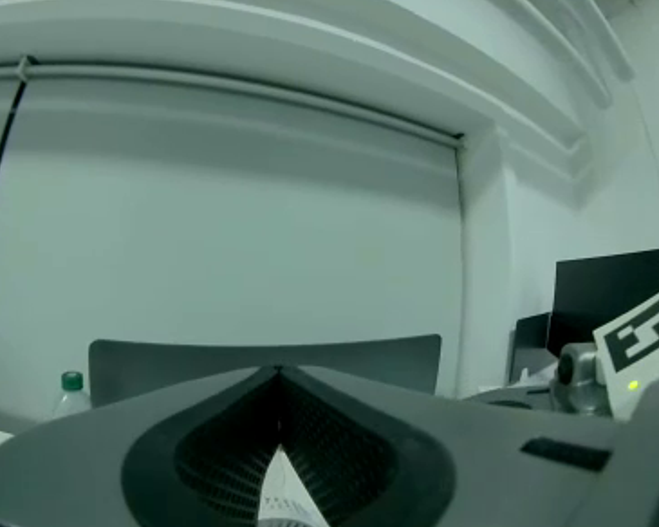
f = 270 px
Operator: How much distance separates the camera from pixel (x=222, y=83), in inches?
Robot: About 28.1 inches.
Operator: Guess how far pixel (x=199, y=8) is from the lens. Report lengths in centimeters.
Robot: About 50.8 centimeters.
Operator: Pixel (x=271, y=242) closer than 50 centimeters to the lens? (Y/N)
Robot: N.
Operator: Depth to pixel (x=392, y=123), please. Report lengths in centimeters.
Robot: About 100.1 centimeters.
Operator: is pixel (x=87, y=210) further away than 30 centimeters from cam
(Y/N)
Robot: Y.
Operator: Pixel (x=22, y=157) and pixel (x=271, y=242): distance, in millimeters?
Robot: About 843 millimeters.
